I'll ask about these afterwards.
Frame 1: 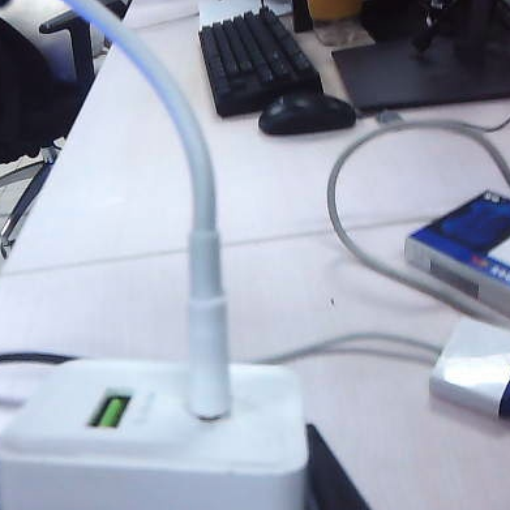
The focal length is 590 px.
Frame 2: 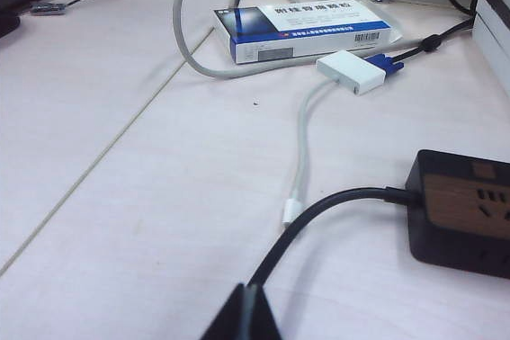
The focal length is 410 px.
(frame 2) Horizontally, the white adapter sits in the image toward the right.
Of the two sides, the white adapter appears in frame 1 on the left.
